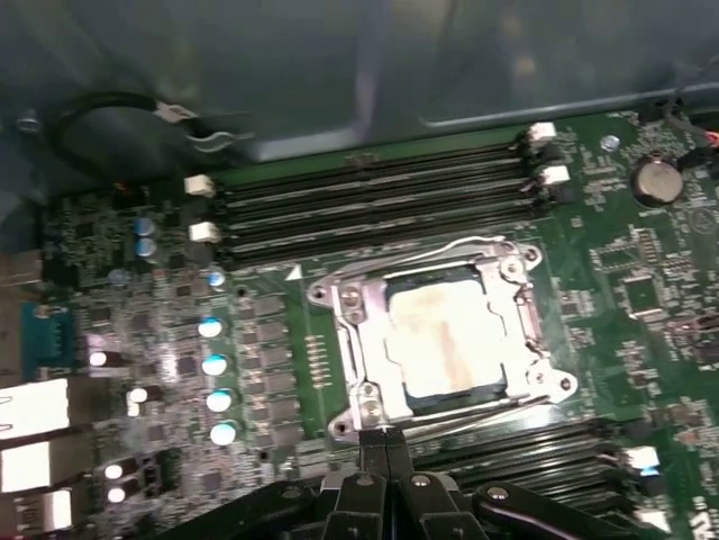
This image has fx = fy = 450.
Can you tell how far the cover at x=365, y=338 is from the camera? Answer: Seen from the camera, the cover at x=365, y=338 lies at a depth of 18.1 cm.
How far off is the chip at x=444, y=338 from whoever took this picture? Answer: The chip at x=444, y=338 appears at a camera distance of 17.9 cm.
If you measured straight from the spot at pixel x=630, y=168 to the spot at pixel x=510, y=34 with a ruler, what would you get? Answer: The estimated distance from the spot at pixel x=510, y=34 to the spot at pixel x=630, y=168 is 10.0 cm.
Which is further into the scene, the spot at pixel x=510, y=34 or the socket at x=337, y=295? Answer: Of the spot at pixel x=510, y=34 and the socket at x=337, y=295, the more remote from the camera is the socket at x=337, y=295.
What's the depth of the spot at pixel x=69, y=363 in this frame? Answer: Along the camera's viewing axis, the spot at pixel x=69, y=363 is 17.6 cm out.
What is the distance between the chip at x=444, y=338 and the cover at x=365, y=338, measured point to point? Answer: The real-world distance between the chip at x=444, y=338 and the cover at x=365, y=338 is approximately 3.2 cm.
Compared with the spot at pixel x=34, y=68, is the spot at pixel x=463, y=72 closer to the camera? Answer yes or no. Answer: no
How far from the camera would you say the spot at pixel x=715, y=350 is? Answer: The spot at pixel x=715, y=350 sits 19.0 cm from the camera.
